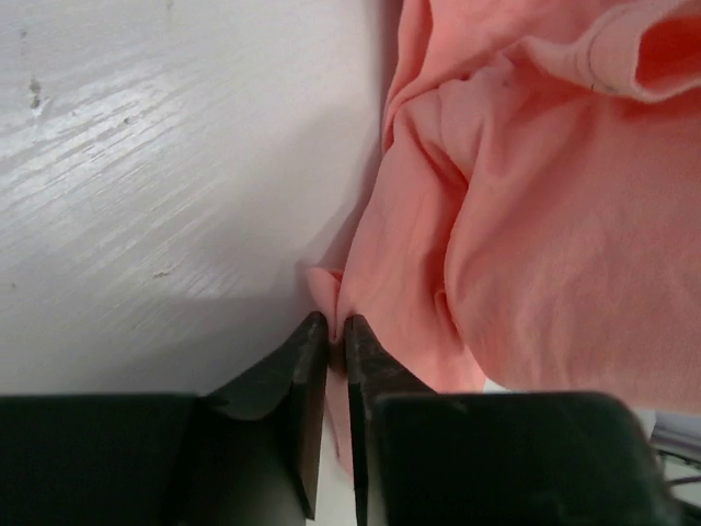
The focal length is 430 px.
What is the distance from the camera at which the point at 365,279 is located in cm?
15.7

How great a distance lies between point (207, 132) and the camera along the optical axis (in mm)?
117

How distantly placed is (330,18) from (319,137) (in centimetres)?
4.1

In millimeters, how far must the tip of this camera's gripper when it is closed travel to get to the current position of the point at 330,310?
3

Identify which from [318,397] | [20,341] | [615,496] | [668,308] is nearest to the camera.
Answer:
[615,496]

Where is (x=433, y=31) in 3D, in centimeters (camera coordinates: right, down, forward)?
(3.1, -9.2, 16.4)

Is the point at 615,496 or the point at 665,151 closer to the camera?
the point at 615,496

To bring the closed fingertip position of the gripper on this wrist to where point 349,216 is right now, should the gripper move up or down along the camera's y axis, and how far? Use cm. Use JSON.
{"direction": "up", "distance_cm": 3.6}

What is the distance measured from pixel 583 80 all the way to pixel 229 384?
0.472ft

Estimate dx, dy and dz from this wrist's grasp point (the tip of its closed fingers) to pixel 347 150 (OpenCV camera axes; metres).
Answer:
(0.004, -0.060, 0.008)

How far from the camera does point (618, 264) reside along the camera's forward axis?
155mm

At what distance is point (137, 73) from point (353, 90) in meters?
0.077

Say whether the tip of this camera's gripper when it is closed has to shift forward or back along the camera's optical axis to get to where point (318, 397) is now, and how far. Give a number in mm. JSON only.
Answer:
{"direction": "back", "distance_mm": 25}

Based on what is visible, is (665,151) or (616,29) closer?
(616,29)

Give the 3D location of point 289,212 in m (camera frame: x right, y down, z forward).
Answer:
(-0.021, -0.019, 0.140)

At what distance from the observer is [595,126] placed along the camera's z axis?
15.8 centimetres

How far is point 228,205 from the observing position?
0.124 meters

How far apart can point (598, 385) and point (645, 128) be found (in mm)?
95

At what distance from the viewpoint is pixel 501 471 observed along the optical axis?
31mm

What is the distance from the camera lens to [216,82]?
0.118 m

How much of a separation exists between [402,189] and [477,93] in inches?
1.83

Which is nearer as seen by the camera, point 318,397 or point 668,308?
point 318,397

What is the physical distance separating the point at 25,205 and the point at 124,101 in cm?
3.3

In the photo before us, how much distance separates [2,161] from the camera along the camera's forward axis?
0.283ft

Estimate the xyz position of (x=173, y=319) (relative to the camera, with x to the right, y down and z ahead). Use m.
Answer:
(-0.049, 0.014, 0.115)

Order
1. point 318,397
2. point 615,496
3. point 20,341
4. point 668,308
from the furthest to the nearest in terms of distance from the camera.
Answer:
point 668,308
point 318,397
point 20,341
point 615,496

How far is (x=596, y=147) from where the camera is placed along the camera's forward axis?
0.517 feet
